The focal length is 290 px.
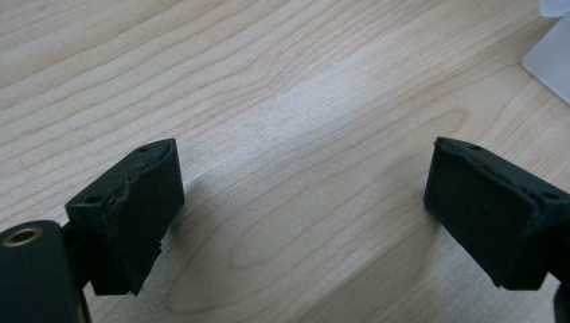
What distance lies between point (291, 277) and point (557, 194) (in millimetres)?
68

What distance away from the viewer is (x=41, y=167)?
0.333 ft

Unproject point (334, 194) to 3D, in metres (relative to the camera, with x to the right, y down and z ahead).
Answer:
(0.017, 0.011, 0.099)

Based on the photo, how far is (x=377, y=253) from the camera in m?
0.091

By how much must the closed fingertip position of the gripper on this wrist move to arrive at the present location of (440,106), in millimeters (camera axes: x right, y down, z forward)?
(51, -28, 2)

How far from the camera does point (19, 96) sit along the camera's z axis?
11.3cm

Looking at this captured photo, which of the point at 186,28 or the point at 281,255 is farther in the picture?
the point at 186,28

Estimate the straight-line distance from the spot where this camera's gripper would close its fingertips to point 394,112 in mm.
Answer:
41

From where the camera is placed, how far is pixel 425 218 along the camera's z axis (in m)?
0.096

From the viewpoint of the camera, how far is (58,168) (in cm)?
10.1

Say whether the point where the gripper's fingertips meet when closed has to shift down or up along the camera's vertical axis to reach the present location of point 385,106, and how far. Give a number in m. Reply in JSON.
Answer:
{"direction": "up", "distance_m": 0.028}

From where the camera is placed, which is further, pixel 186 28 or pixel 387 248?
pixel 186 28

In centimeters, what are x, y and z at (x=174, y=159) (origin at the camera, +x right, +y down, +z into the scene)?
(-3.2, 0.0, 8.5)

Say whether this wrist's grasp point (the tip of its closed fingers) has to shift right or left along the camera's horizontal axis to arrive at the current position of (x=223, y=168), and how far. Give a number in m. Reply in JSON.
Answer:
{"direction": "left", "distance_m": 0.032}

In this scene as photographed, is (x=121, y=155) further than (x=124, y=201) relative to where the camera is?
Yes

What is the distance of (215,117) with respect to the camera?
0.364ft

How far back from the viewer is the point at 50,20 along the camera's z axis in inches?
5.13

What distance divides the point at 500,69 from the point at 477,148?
6.7 cm

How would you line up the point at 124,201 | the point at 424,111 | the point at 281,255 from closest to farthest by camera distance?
the point at 124,201
the point at 281,255
the point at 424,111

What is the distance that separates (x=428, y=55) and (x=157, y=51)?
0.116m

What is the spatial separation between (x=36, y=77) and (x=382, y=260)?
14.9 cm

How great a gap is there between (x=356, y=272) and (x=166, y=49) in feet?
0.379

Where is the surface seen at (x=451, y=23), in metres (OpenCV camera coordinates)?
(0.077, -0.063, 0.133)

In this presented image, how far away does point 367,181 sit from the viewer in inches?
3.99

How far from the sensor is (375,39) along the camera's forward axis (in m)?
0.128

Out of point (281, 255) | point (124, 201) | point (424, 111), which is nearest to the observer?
point (124, 201)

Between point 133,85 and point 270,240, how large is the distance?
82 mm
